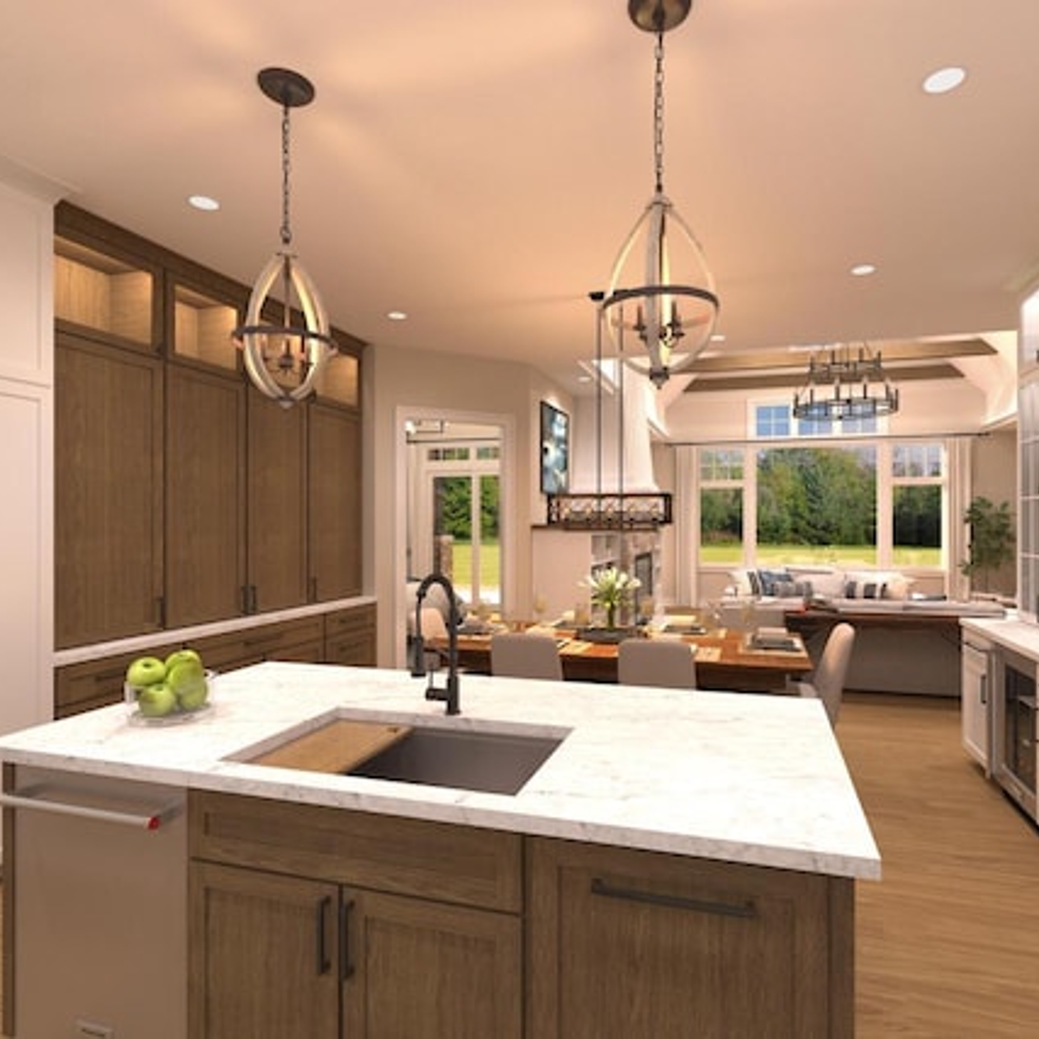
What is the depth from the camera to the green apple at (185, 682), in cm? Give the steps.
Edges: (188, 658), (188, 712)
Real size across the line of sight ≈ 14.1 cm
Size in the image = 712 − 658 = 54 px
Focal length ≈ 700 px
Distance from the camera = focal length × real size / size in the image = 700 × 14.1 / 54 = 182.8 cm
